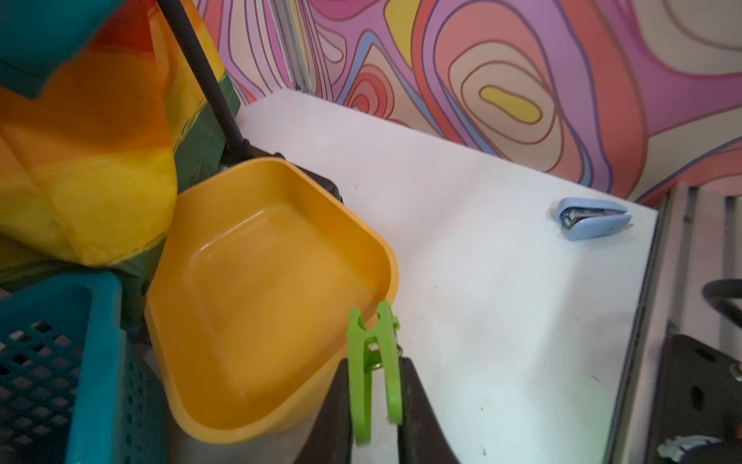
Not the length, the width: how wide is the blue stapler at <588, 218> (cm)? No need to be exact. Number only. 4
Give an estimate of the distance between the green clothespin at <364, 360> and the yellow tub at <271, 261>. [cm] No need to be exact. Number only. 23
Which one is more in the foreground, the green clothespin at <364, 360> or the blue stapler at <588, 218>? green clothespin
